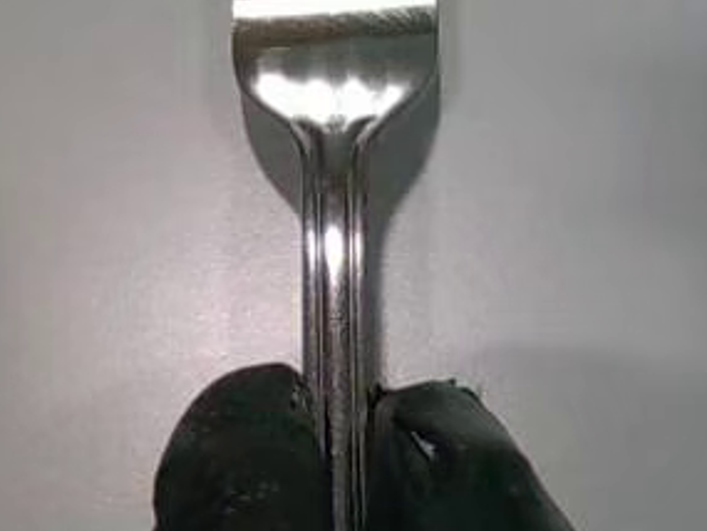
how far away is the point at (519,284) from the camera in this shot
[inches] about 4.7 in
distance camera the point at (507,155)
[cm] about 12.5 cm
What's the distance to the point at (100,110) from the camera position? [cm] about 13.0 cm
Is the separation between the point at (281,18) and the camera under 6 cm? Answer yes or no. no
